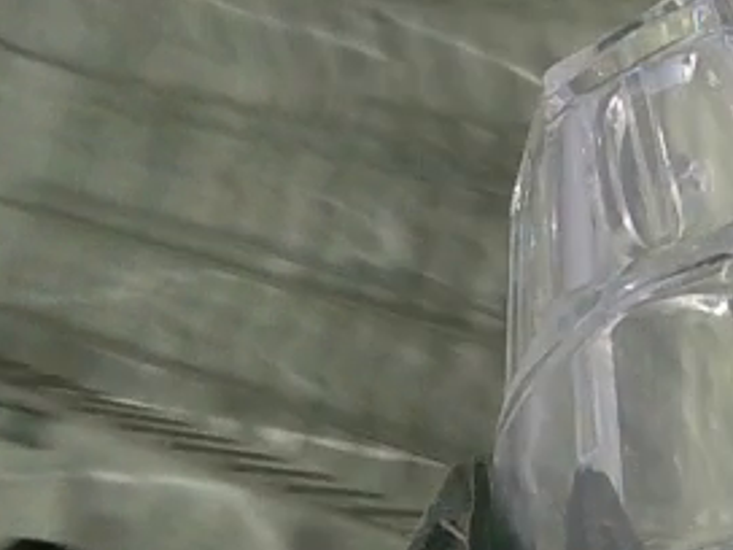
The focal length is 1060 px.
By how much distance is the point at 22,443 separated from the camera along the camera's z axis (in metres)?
0.612

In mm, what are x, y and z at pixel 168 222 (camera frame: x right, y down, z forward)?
(-104, -27, 597)

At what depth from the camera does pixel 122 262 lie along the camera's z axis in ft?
1.987

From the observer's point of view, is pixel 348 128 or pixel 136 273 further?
pixel 136 273

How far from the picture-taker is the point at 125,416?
0.582 metres

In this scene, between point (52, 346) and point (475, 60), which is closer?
point (475, 60)

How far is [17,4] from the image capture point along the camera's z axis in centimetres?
68.8

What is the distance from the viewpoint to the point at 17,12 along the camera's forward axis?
27.06 inches

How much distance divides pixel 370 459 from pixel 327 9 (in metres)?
0.238

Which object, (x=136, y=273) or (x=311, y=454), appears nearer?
(x=311, y=454)

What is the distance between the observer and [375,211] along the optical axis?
1.754ft

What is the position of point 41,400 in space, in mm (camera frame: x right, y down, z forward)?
(-175, 70, 612)

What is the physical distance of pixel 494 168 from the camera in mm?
507

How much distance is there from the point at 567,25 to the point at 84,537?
36.2 cm

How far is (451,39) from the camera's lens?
0.536 meters

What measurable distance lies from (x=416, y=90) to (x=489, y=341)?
13.6 cm

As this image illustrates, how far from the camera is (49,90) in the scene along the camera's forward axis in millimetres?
660

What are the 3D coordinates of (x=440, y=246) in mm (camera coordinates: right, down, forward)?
(37, -13, 513)

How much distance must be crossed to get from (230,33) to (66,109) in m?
0.114

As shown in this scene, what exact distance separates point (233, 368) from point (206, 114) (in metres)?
0.142

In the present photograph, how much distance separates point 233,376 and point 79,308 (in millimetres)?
111
